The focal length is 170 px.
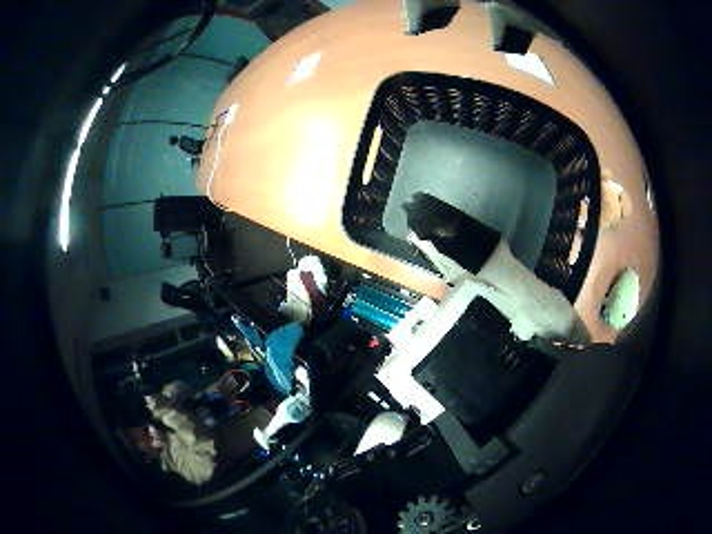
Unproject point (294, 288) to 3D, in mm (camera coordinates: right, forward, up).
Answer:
(-431, 1205, -198)

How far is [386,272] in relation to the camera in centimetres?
38.5

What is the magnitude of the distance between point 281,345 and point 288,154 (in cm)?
64.1

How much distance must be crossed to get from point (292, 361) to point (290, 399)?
23.1 cm

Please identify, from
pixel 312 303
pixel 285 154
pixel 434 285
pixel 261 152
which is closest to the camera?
pixel 434 285

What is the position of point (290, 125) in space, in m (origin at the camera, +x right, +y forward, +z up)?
(-0.229, 0.484, 0.501)

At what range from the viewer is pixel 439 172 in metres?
0.284

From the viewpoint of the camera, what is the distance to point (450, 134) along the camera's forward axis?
0.255 meters

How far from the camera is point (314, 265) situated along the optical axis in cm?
115.8

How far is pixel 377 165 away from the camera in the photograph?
27.3 cm

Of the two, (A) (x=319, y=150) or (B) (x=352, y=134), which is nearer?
(B) (x=352, y=134)

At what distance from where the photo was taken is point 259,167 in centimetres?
60.6

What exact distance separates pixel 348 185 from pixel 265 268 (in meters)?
2.341

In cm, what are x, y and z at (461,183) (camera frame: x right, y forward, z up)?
(20.9, 26.6, 15.0)

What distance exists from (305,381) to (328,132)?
76.0cm

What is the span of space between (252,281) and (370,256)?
1.011 metres

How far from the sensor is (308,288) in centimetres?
113.5

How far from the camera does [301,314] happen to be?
1179 millimetres

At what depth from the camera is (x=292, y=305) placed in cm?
122.2

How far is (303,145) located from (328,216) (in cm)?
26.8

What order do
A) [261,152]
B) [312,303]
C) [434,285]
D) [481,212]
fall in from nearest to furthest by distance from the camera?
[481,212], [434,285], [261,152], [312,303]

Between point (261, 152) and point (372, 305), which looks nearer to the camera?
point (372, 305)
